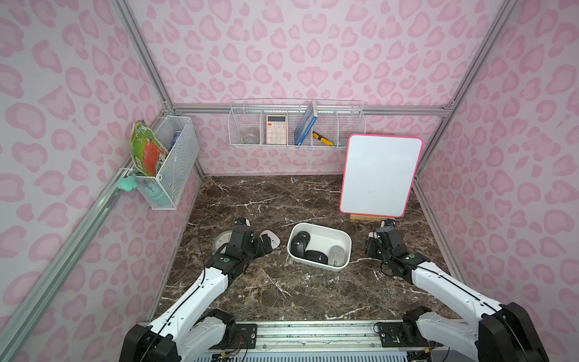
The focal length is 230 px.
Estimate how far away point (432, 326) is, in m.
0.589
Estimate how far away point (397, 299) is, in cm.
82.5
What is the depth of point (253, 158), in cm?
119.6
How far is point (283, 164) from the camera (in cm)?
123.1
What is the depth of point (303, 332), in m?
0.765
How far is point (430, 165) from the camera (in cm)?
118.5
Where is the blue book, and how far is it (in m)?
(302, 130), 0.927 m
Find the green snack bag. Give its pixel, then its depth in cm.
(147, 151), 75.1 cm
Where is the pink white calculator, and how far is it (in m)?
(276, 127), 0.966 m
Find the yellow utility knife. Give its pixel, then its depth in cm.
(325, 141), 99.8 cm
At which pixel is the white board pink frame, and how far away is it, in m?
(379, 176), 0.927 m
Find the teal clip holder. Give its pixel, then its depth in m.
(131, 184), 0.638 m
